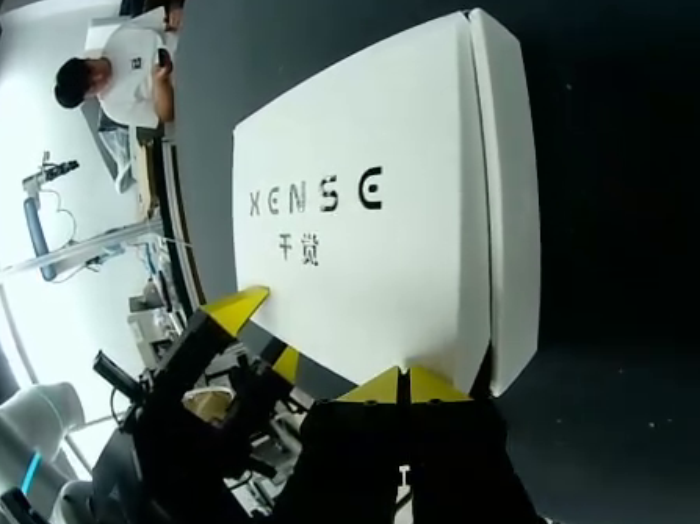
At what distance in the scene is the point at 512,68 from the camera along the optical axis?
87 mm

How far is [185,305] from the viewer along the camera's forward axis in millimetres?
1262

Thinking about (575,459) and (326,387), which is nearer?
(575,459)

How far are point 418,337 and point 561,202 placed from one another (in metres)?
0.078

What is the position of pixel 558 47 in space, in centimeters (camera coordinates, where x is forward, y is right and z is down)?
(8.9, 7.8, -8.4)

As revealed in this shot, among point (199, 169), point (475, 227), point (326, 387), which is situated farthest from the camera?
point (199, 169)

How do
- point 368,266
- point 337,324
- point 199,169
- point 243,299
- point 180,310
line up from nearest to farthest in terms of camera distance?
point 368,266, point 337,324, point 243,299, point 199,169, point 180,310

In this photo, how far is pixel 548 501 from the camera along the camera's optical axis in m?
0.145

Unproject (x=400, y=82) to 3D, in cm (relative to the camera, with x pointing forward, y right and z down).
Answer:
(9.6, 1.5, -5.9)

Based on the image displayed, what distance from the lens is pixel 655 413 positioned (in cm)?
8.9

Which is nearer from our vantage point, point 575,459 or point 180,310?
point 575,459

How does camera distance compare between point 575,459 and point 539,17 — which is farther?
point 575,459

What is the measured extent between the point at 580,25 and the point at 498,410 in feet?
0.646

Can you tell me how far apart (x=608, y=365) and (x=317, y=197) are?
0.149m

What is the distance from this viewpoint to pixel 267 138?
0.566ft

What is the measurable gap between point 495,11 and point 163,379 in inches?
9.46

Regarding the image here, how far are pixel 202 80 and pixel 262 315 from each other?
15.91 inches

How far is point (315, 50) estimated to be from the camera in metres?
0.198

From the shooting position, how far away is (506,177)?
0.087 metres

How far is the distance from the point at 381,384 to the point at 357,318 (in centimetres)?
3.4

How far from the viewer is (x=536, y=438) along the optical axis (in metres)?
0.145

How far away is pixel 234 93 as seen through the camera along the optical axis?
0.319 meters

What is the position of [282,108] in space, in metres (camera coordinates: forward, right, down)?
(0.158, -0.038, -0.079)
